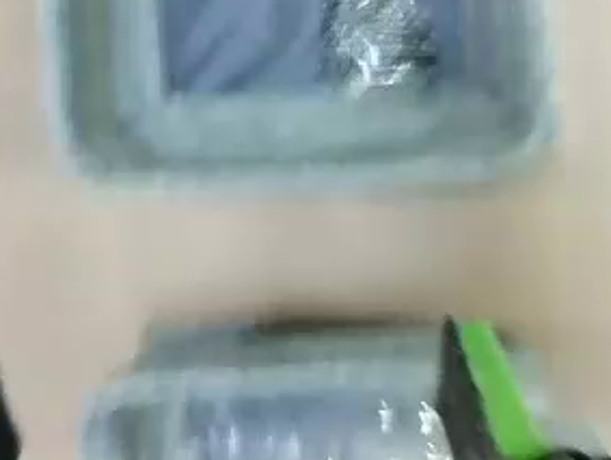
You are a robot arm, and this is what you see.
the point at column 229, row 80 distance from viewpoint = 408 mm
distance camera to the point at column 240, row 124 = 407 mm
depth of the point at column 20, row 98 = 438 mm
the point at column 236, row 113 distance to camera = 408 mm
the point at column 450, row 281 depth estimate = 422 mm
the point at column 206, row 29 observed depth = 406 mm
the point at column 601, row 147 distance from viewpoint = 400 mm
